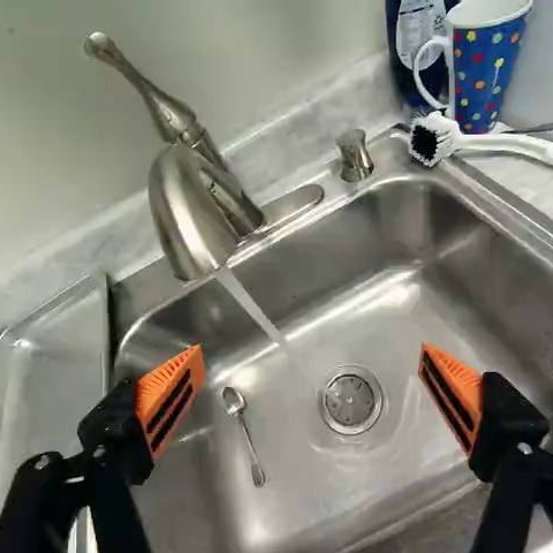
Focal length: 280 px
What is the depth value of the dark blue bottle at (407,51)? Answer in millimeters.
379 millimeters
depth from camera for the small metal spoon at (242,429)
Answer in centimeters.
50.0 centimeters
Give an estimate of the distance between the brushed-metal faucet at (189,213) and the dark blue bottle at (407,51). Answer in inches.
16.0 inches
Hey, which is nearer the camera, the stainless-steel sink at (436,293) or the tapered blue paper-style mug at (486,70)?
The tapered blue paper-style mug
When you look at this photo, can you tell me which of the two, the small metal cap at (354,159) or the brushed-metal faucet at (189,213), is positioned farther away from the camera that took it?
The small metal cap
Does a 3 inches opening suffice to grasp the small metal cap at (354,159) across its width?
Yes
